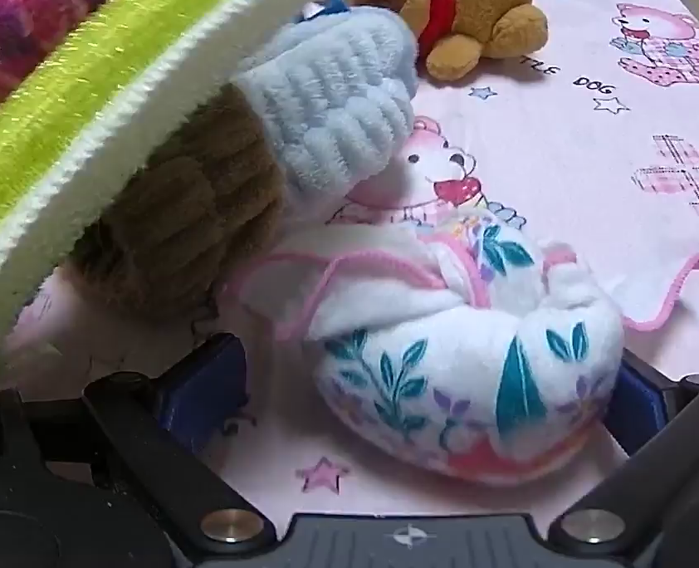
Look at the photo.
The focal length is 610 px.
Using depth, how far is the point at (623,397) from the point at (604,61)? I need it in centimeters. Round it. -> around 20 cm
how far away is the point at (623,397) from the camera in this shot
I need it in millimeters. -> around 115 mm
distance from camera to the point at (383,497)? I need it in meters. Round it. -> around 0.13 m
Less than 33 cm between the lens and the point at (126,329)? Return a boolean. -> true
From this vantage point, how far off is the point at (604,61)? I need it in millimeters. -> around 257 mm
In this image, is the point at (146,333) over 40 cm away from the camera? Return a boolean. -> false
